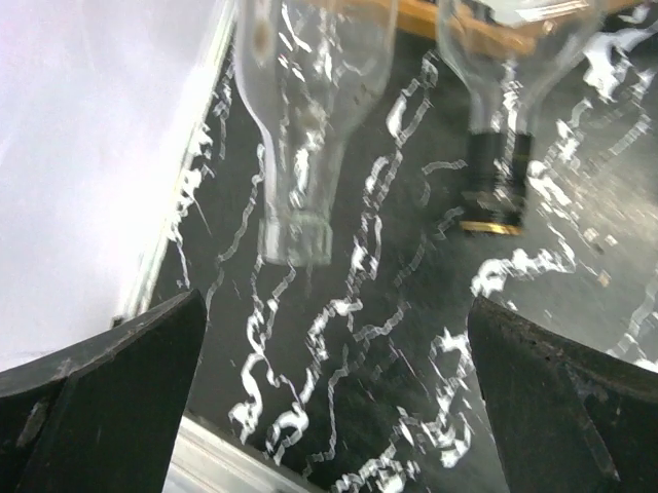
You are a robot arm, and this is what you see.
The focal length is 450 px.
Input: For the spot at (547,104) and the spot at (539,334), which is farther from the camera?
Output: I think the spot at (547,104).
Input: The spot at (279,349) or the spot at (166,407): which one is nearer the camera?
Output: That would be the spot at (166,407).
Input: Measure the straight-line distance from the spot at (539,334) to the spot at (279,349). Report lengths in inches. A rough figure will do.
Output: Straight line: 11 inches.
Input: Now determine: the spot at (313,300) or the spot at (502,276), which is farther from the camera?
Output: That's the spot at (313,300).
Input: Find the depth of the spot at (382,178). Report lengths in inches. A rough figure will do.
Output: It's 12 inches away.
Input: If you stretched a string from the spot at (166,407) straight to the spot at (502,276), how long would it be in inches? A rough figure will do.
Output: 9 inches
